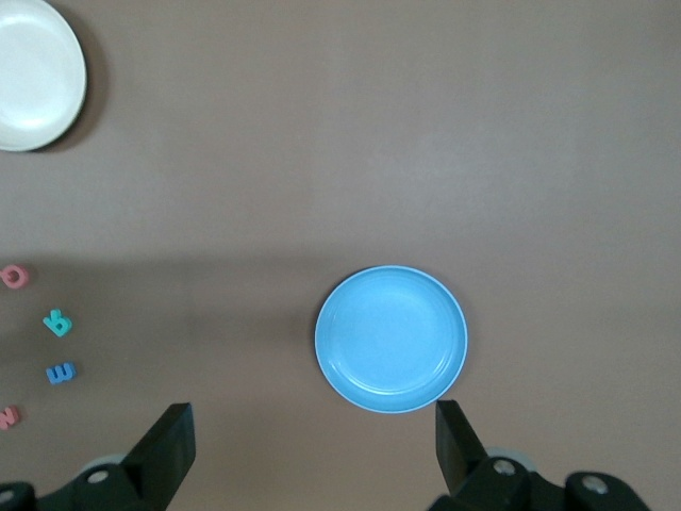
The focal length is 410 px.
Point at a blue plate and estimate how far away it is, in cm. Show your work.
Pixel: (391, 335)
Edge pixels: (315, 339), (466, 339)
Apparent size = 466 - 315 = 151 px
Physical size ≈ 19.6 cm
Depth = focal length * physical size / apparent size = 410 * 19.6 / 151 = 53.2 cm
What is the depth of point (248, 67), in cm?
53.0
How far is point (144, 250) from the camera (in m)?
0.564
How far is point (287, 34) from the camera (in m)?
0.523
